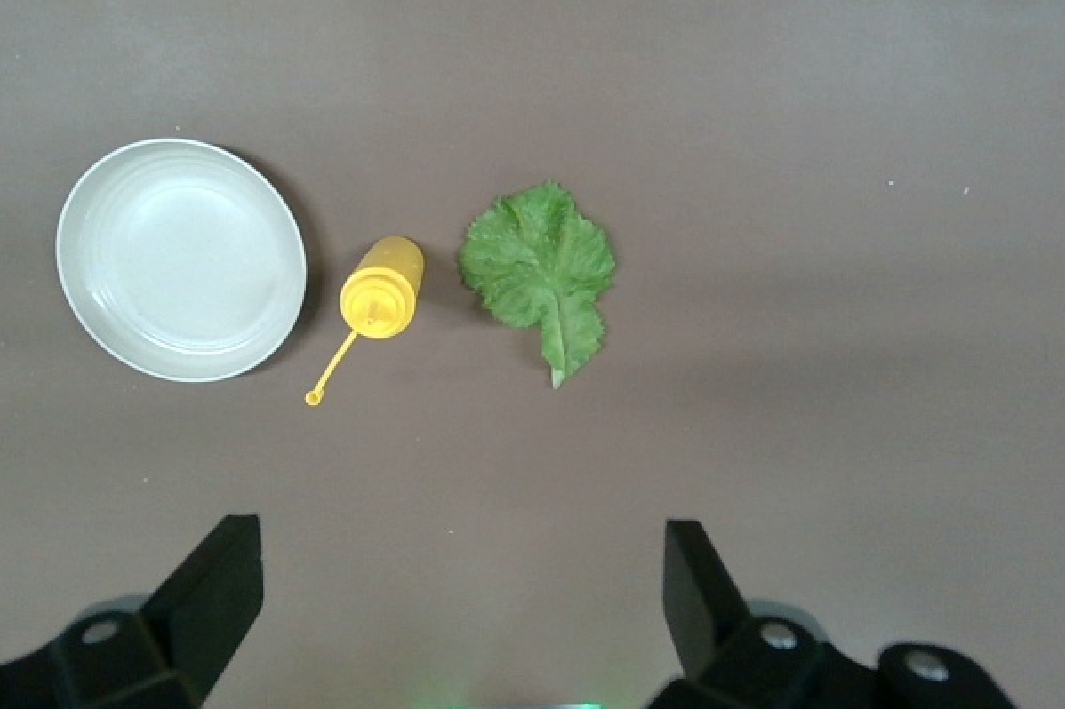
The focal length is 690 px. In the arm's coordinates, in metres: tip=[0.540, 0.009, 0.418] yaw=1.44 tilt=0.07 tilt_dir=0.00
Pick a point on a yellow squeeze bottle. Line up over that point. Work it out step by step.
Yellow squeeze bottle: pixel (381, 290)
Spot straight below the gripper: (491, 268)
Error right in the image ≈ -0.068 m
Error up in the image ≈ 0.007 m, after correcting for the viewing angle (in raw pixels, the point is below the landing spot)
Image right, in the arm's axes = (cos(yaw), sin(yaw)) = (cos(1.44), sin(1.44)) = (0.130, 0.991)
Image up, in the arm's axes = (-sin(yaw), cos(yaw)) = (-0.991, 0.130)
Move = error right × image right + error up × image up = -0.068 × (0.130, 0.991) + 0.007 × (-0.991, 0.130) = (-0.016, -0.066) m
New position = tip + move = (0.540, 0.009) + (-0.016, -0.066) = (0.524, -0.057) m
Length of the move = √((-0.016)² + (-0.066)²) = 0.068 m
Lined up already (within 0.02 m)? 0.068 ≥ 0.02, so no
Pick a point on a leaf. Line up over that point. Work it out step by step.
Leaf: pixel (536, 260)
Spot straight below the gripper: (491, 268)
Error right in the image ≈ 0.035 m
Error up in the image ≈ 0.007 m
Image right, in the arm's axes = (cos(yaw), sin(yaw)) = (cos(1.44), sin(1.44)) = (0.130, 0.991)
Image up, in the arm's axes = (-sin(yaw), cos(yaw)) = (-0.991, 0.130)
Move = error right × image right + error up × image up = 0.035 × (0.130, 0.991) + 0.007 × (-0.991, 0.130) = (-0.002, 0.036) m
New position = tip + move = (0.540, 0.009) + (-0.002, 0.036) = (0.538, 0.045) m
Length of the move = √((-0.002)² + 0.036²) = 0.036 m
Lined up already (within 0.02 m)? 0.036 ≥ 0.02, so no
